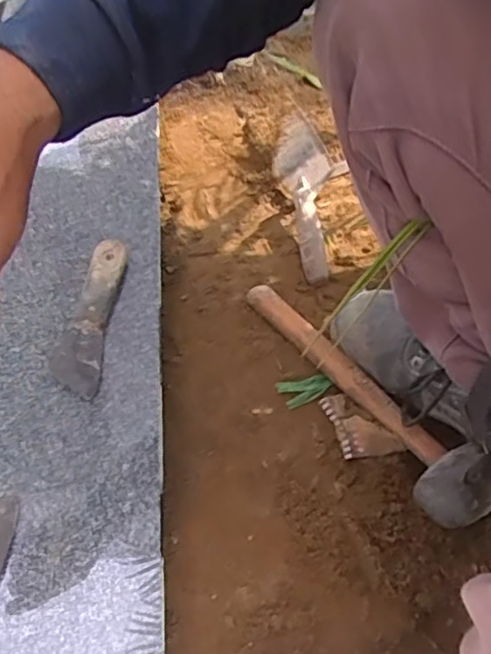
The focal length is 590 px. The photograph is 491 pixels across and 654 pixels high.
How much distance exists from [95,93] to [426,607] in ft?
1.58

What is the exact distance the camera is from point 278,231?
803 mm

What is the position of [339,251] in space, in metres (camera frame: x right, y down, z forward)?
(0.117, -0.093, 0.791)

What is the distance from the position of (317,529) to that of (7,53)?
1.456ft

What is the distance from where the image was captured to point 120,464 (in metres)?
0.47

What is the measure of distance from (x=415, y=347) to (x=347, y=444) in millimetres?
121

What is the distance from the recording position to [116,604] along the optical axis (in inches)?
15.85

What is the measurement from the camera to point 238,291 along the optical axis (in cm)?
72.8

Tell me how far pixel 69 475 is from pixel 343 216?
0.53 metres

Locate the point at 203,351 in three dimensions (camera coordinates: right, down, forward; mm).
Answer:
(-49, 29, 663)

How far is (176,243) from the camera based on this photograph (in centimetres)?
76.3

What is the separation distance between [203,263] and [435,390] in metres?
0.32

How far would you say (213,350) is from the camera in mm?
668

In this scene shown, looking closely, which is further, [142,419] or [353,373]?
[353,373]

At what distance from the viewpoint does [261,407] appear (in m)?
0.63

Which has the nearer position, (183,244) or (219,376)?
(219,376)

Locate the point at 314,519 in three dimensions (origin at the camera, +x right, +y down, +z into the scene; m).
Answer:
(0.064, 0.179, 0.540)

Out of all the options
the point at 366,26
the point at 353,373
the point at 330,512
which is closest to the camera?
the point at 366,26

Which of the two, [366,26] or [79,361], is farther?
[79,361]

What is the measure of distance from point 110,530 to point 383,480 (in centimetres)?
27.8

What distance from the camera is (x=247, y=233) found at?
79.4 cm

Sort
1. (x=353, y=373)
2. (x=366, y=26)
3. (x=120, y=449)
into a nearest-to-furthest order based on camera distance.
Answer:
1. (x=366, y=26)
2. (x=120, y=449)
3. (x=353, y=373)

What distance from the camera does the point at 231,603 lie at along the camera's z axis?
1.634 feet
